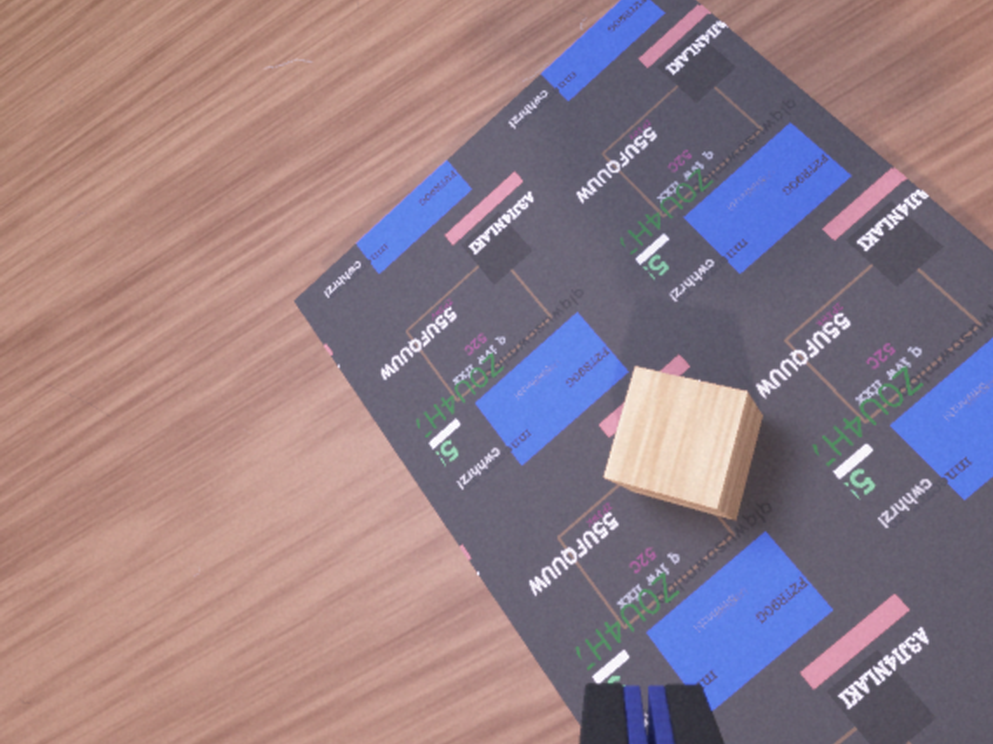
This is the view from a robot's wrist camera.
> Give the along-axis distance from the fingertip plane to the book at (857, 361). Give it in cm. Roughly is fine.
~11 cm
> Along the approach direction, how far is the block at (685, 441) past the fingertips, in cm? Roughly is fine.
~9 cm
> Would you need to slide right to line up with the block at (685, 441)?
yes
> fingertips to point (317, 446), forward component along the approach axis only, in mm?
~172 mm
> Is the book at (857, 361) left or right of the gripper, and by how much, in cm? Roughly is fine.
6 cm to the right
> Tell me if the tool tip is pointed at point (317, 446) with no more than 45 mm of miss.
no
